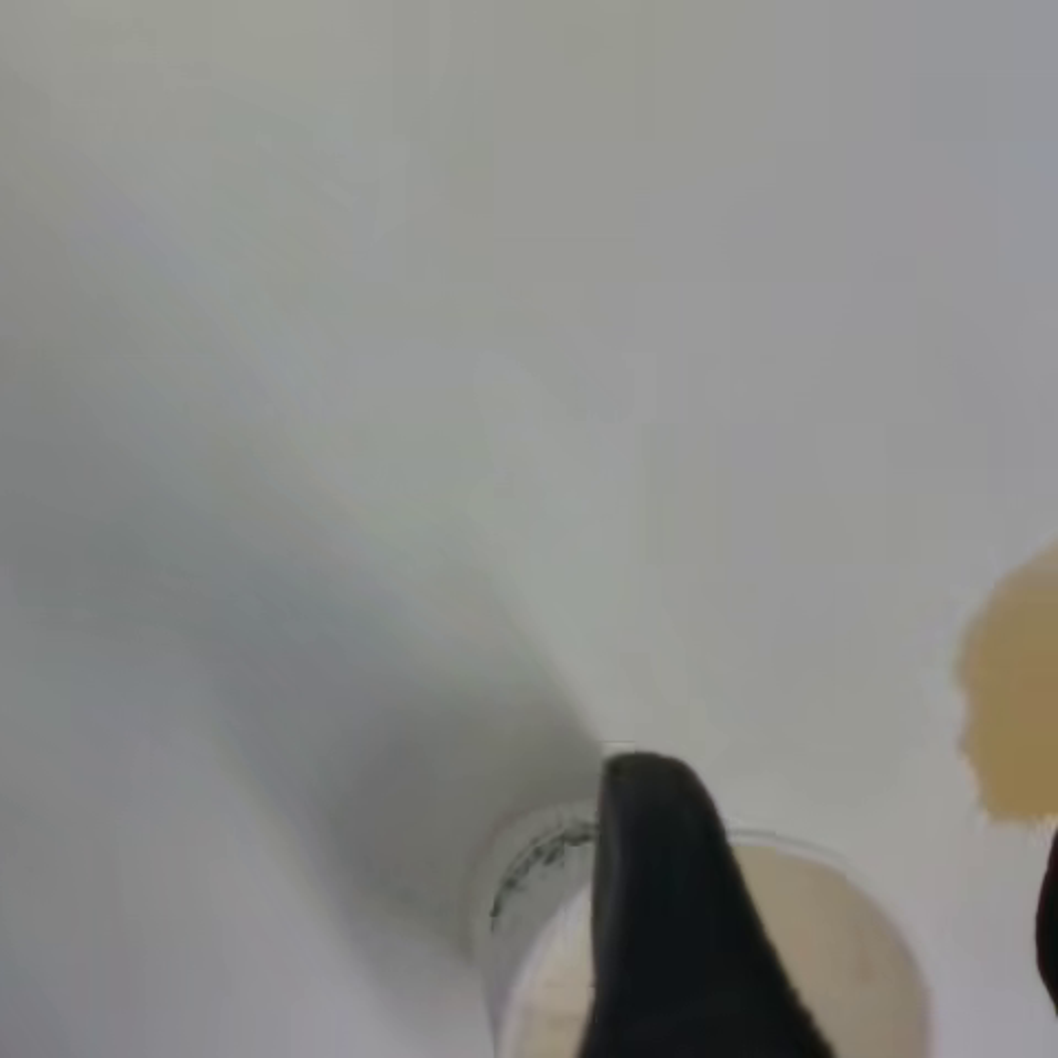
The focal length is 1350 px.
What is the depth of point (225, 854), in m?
0.387
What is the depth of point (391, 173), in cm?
37.7
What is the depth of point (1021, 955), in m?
0.401
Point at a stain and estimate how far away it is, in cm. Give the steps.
Position in the image: (1012, 706)
Endpoints: (1007, 576), (1007, 821)
Span in the image = 821 - 576 = 245 px
Actual span ≈ 7.2 cm
Distance = focal length × actual span / span in the image = 1350 × 7.2 / 245 = 39.7 cm
